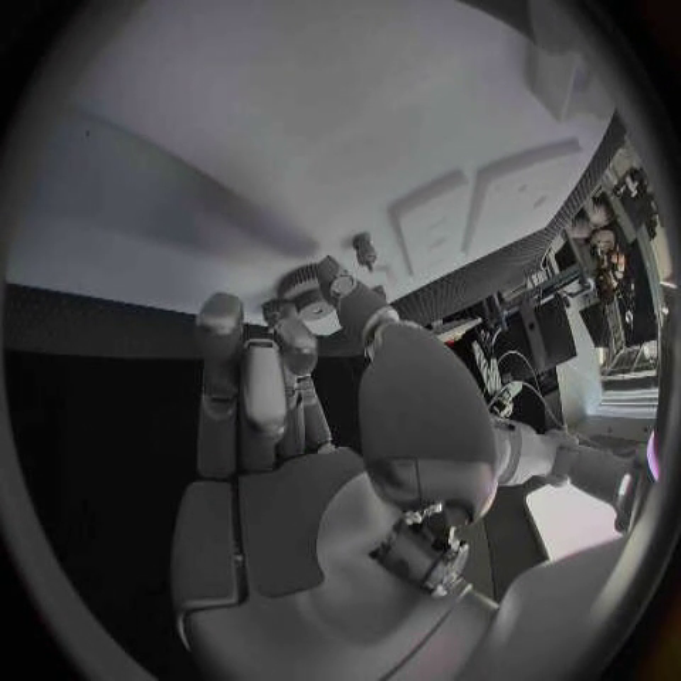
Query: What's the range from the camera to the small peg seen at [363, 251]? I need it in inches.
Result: around 4.8 in
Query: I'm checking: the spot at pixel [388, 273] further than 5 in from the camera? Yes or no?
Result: yes
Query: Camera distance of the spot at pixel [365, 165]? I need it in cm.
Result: around 7.5 cm
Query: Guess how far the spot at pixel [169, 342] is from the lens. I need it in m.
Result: around 0.166 m
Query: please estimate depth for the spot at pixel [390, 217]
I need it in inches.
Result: around 4.5 in
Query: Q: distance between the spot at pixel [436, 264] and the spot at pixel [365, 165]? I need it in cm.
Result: around 15.1 cm
